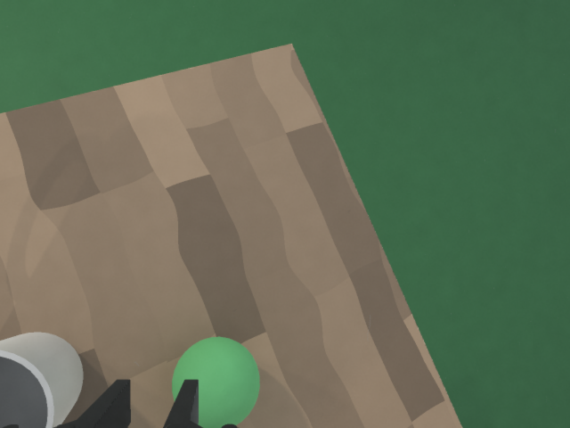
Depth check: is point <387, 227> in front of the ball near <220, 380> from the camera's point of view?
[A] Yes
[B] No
[B] No

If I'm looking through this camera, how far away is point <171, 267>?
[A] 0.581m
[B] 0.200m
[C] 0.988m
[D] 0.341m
[D] 0.341m

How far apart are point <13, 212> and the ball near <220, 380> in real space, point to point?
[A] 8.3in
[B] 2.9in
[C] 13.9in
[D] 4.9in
[A] 8.3in

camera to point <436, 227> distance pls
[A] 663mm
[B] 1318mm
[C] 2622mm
[B] 1318mm

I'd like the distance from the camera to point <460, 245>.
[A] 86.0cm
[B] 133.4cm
[B] 133.4cm

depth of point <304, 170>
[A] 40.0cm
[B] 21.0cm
[A] 40.0cm

